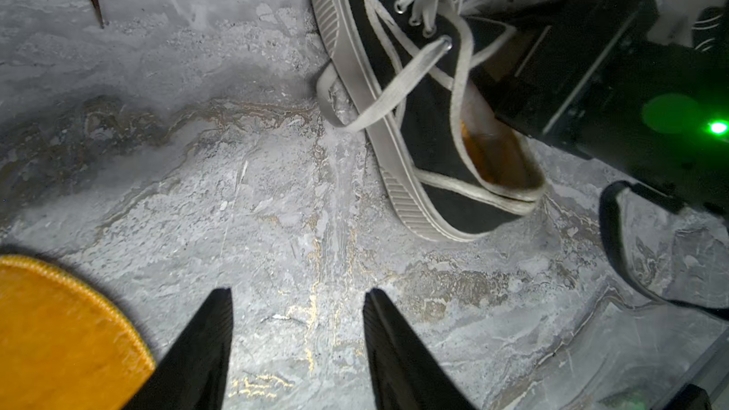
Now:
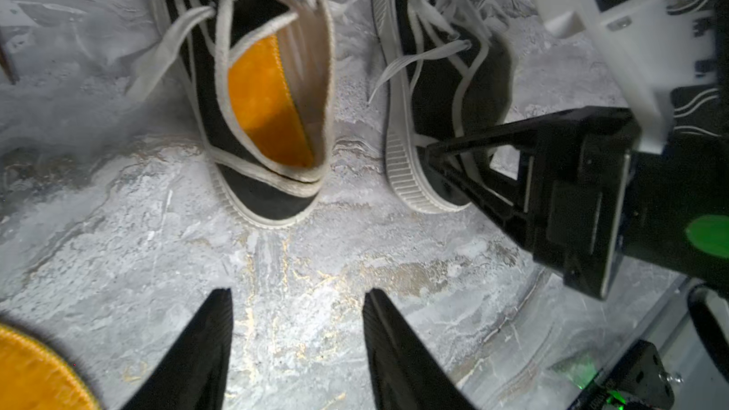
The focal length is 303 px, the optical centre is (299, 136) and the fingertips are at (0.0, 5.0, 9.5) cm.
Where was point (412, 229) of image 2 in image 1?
[478, 237]
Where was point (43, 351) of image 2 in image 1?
[113, 311]
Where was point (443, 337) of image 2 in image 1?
[500, 353]
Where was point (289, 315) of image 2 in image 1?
[351, 309]
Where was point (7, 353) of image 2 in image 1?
[78, 308]
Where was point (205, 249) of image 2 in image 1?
[275, 227]
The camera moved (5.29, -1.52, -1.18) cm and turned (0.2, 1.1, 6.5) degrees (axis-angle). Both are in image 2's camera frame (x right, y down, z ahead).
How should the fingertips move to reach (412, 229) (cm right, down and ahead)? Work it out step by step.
In image 1: (478, 237)
Lens distortion: small
With the camera's turn undone = (478, 237) rotated by (-0.2, -1.1, -6.5) degrees = (481, 217)
Disparity in x = 481 - 412 = 69 px
Pixels from centre = 481 - 299 = 182 px
Depth = (focal length × move right - pixels from centre × move ahead) / disparity = (303 × 5.29 - 182 × (-1.18)) / 69 = (1602.87 - (-214.76)) / 69 = 1817.63 / 69 = 26.3 cm
Right of the camera ≈ 9.9 cm
Down from the camera ≈ 7.6 cm
From the fingertips = (right, down, depth) - fingertips = (9.9, 7.6, 26.3) - (0.0, 5.0, 9.5) = (9.9, 2.6, 16.8) cm
If I closed now, would that point be between the fingertips? no
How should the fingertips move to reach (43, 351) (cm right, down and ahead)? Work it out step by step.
In image 1: (113, 311)
Lens distortion: small
With the camera's turn undone = (113, 311) rotated by (-0.2, -1.1, -6.5) degrees = (126, 335)
Disparity in x = 126 - 43 = 83 px
Pixels from centre = 126 - 299 = -173 px
Depth = (focal length × move right - pixels from centre × move ahead) / disparity = (303 × 5.29 - (-173) × (-1.18)) / 83 = (1602.87 - 204.14) / 83 = 1398.73 / 83 = 16.9 cm
Right of the camera ≈ -14.3 cm
Down from the camera ≈ 11.3 cm
From the fingertips = (right, down, depth) - fingertips = (-14.3, 11.3, 16.9) - (0.0, 5.0, 9.5) = (-14.3, 6.3, 7.4) cm
If I closed now, would that point be between the fingertips? no
